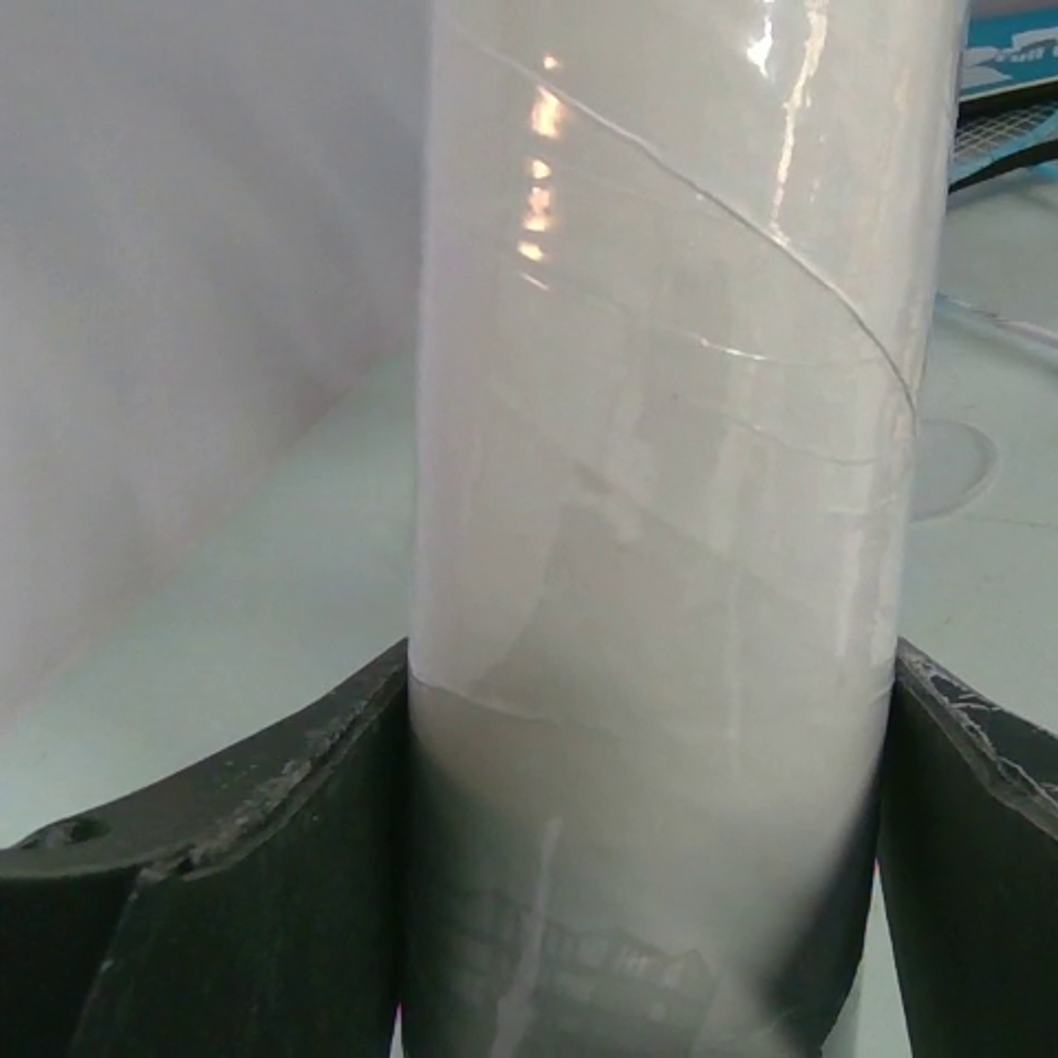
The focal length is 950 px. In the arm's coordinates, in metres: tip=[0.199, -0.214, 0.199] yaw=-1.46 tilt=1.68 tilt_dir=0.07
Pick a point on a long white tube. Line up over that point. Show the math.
Long white tube: at (688, 148)
Where the gripper would land: (915, 1038)
Gap right in the image ≈ 0.034 m (as if seen from straight overhead; perspective puts the point's pixel left of the landing spot)
Gap up in the image ≈ -0.009 m (as if seen from straight overhead; perspective puts the point's pixel above the landing spot)
Image right, in the arm's axes = (cos(yaw), sin(yaw)) = (cos(-1.46), sin(-1.46)) = (0.111, -0.994)
Image up, in the arm's axes = (-sin(yaw), cos(yaw)) = (0.994, 0.111)
Move = gap right × image right + gap up × image up = 0.034 × (0.111, -0.994) + (-0.009) × (0.994, 0.111) = (-0.005, -0.035) m
Goal = tip + move = (0.199, -0.214) + (-0.005, -0.035) = (0.194, -0.249) m
Length of the move = √((-0.005)² + (-0.035)²) = 0.035 m
Already lined up (within 0.02 m)? 0.035 ≥ 0.02, so no
